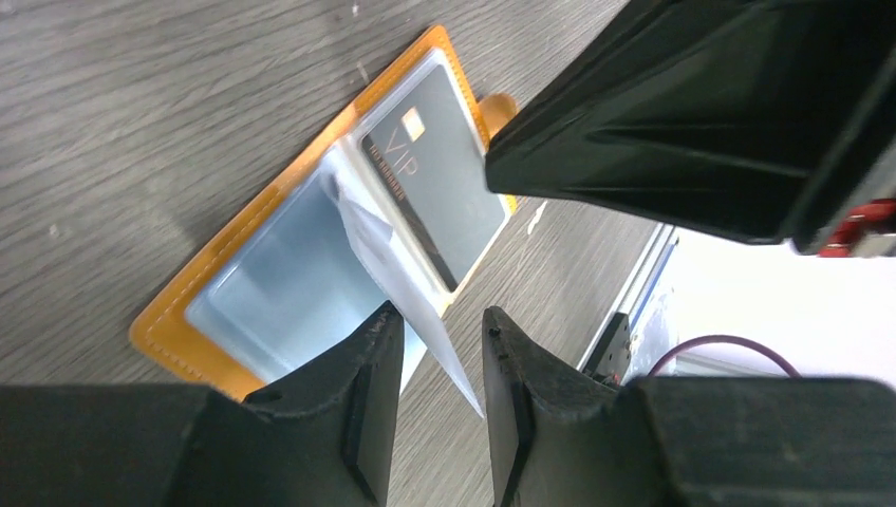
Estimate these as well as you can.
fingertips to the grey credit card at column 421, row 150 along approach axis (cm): 6.7
